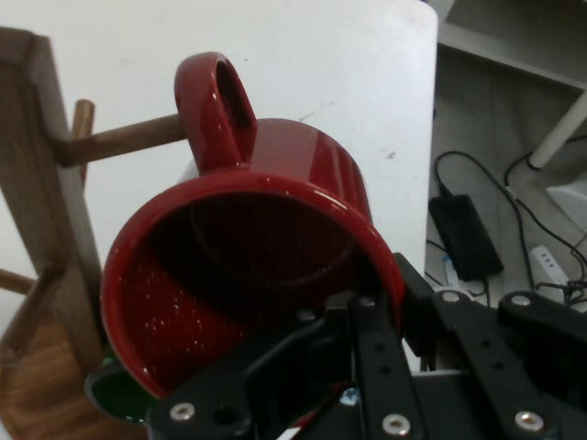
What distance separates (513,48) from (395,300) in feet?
4.009

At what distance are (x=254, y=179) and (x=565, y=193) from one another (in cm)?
123.7

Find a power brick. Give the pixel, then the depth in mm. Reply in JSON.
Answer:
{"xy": [462, 233], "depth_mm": 1156}

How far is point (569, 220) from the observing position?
1.259 meters

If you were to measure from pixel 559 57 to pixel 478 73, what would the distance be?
0.812ft

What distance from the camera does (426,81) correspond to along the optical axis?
65.7 centimetres

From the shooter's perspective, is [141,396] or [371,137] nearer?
[141,396]

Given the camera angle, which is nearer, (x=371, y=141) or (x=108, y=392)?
(x=108, y=392)

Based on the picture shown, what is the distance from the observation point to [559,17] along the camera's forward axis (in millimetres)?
1319

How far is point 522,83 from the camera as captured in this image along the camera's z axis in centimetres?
148.1

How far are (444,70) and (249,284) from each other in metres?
1.341

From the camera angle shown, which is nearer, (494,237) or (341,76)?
(341,76)

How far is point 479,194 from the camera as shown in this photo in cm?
125.3

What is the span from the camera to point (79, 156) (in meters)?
0.202

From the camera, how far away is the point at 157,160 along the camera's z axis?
52.3cm

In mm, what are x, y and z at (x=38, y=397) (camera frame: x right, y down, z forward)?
(-174, 122, 382)

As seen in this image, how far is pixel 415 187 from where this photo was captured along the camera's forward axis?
1.874ft

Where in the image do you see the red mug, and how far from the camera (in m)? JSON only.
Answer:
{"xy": [266, 265], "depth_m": 0.235}

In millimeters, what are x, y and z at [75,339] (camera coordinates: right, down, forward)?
(-126, 70, 324)
